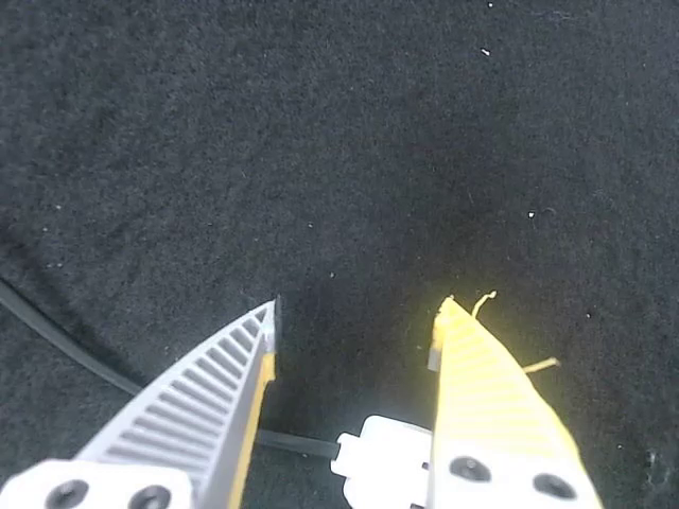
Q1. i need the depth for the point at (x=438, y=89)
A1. Roughly 18.8 cm.

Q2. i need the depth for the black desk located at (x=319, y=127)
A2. Roughly 17.2 cm.

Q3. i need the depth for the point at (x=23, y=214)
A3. Roughly 14.1 cm.

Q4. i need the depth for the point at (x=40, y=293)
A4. Roughly 13.9 cm.

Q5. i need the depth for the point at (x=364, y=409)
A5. Roughly 16.0 cm.

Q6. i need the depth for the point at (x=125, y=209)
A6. Roughly 14.9 cm.

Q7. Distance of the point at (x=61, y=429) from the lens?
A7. Roughly 13.5 cm.

